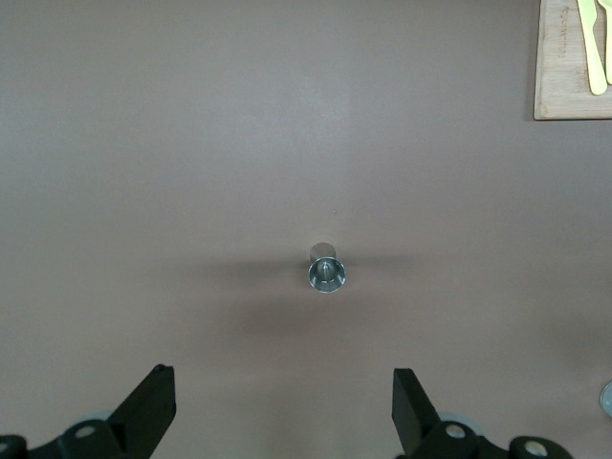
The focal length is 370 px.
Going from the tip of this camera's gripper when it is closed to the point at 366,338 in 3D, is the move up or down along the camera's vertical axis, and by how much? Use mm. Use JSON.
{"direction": "down", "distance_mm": 112}

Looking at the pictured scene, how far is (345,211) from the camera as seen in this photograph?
57.4 cm

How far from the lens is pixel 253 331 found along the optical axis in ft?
1.986

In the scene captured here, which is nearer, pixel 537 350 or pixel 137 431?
pixel 137 431

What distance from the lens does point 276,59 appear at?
0.533 metres

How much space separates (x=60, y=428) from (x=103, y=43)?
627 millimetres

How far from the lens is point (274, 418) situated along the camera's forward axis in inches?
24.93

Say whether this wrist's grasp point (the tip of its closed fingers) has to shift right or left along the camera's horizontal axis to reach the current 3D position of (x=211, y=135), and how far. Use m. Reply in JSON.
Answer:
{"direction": "left", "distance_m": 0.135}

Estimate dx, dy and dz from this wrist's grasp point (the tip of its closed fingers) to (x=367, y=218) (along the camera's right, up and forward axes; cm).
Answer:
(10.1, 8.6, 41.3)

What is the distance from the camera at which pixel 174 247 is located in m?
0.578

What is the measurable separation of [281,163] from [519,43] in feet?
1.280

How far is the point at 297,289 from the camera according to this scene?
0.595 metres

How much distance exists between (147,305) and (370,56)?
513mm

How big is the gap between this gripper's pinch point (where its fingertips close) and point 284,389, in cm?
50.3

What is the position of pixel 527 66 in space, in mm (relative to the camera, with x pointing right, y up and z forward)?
(322, 247, 543)

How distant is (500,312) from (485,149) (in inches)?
10.50

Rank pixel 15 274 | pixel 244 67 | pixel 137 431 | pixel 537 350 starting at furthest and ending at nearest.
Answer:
pixel 537 350, pixel 15 274, pixel 244 67, pixel 137 431

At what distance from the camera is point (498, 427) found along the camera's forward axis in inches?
25.41

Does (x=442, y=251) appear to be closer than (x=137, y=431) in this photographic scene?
No

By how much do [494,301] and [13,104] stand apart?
0.797 meters

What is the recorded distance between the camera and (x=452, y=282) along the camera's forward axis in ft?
1.963

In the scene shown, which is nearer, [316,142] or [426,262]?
[316,142]

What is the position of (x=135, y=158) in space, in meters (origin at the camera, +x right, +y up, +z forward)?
(-0.261, 0.113, 0.553)

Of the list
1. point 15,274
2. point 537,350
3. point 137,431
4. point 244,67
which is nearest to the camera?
point 137,431

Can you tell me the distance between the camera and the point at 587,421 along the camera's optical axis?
0.647m

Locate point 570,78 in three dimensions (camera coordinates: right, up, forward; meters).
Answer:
(0.377, 0.223, 0.530)

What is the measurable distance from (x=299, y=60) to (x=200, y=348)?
0.475m
